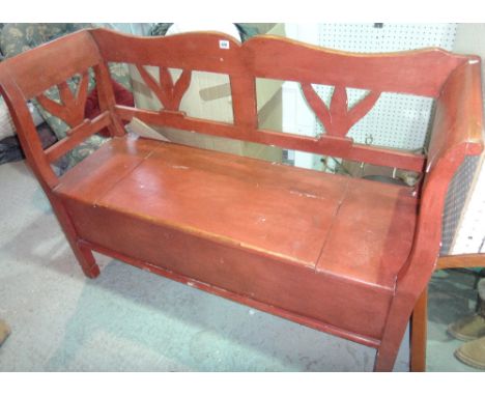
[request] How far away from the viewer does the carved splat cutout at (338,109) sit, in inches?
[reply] 66.9
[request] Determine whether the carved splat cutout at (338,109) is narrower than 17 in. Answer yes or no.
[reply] Yes
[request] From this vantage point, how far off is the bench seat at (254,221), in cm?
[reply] 169.3
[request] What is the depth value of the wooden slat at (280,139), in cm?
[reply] 184.1
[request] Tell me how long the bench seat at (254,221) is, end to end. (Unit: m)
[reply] 1.170
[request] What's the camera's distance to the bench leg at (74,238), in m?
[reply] 2.076
